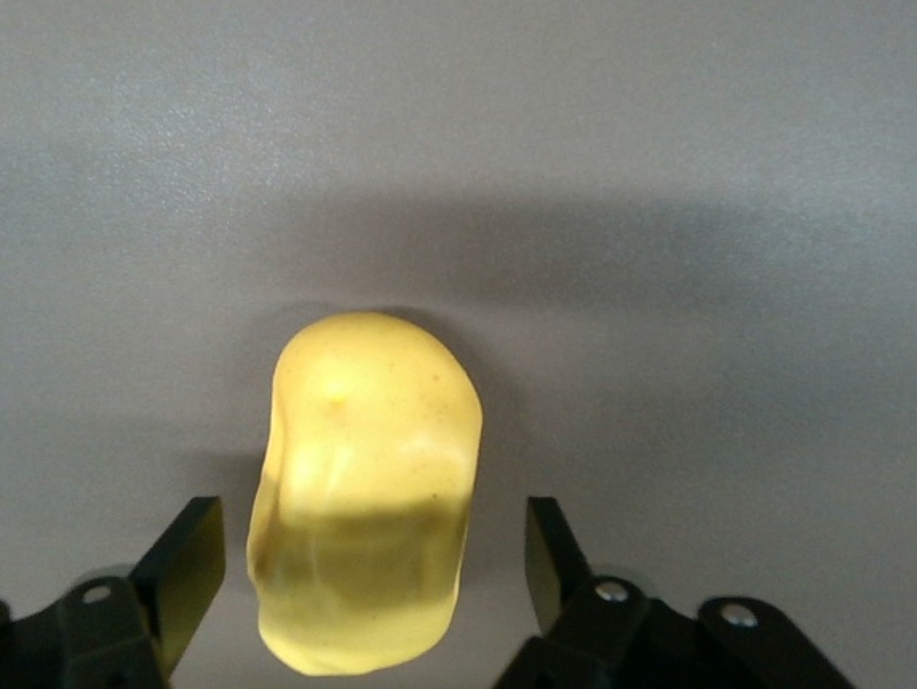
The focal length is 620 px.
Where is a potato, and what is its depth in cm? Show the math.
Position in the image: (365, 493)
Opposite edges: (259, 481), (471, 514)
Size in the image = sqrt((471 - 259)^2 + (514 - 481)^2) = 215 px
Real size ≈ 5.2 cm
Distance = focal length * real size / size in the image = 620 * 5.2 / 215 = 15.0 cm
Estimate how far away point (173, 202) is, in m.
0.17
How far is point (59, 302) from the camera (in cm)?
17.1
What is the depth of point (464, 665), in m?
0.19
